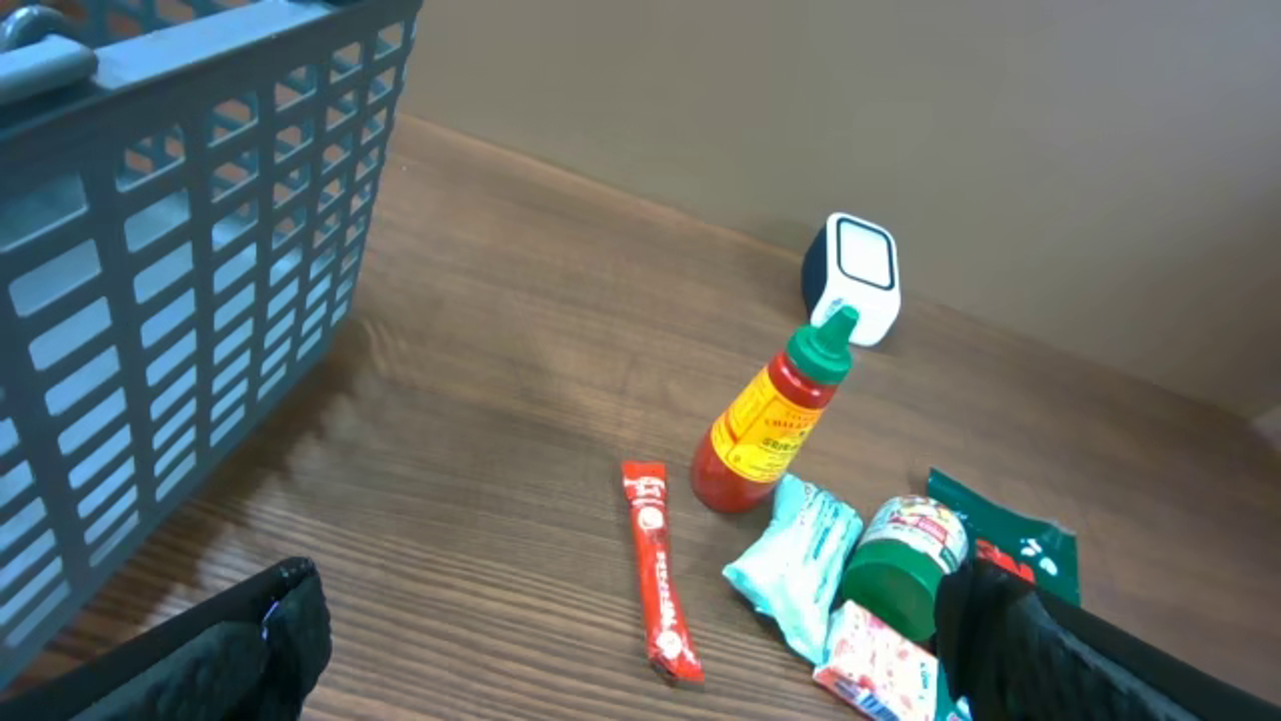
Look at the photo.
Suppose a cable pulls the white barcode scanner and the red sauce bottle at (757, 433) toward the lens at the same speed. Does the white barcode scanner arrive first?

no

In a selfie-style mirrored version of this photo, is the green-lidded jar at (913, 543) on the right side?

no

Suppose the white barcode scanner and the orange-and-white packet at (877, 671) were aligned directly in front of the lens, one behind the other. Which would hide the other, the white barcode scanner or the orange-and-white packet at (877, 671)?

the orange-and-white packet

